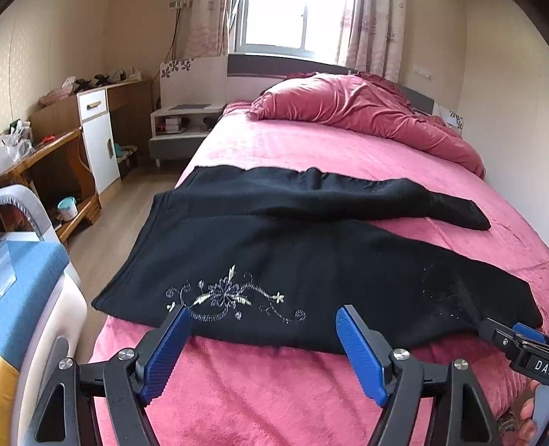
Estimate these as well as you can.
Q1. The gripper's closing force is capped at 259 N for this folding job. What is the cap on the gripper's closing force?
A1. The closing force is capped at 259 N.

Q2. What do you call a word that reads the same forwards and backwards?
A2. A palindrome

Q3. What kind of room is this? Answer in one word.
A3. Bedroom

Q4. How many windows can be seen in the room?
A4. Just one

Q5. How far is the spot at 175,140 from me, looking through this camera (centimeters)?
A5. ~142.4 cm.

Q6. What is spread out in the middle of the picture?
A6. It is a black garment with a scalloped edge and pale embroidery.

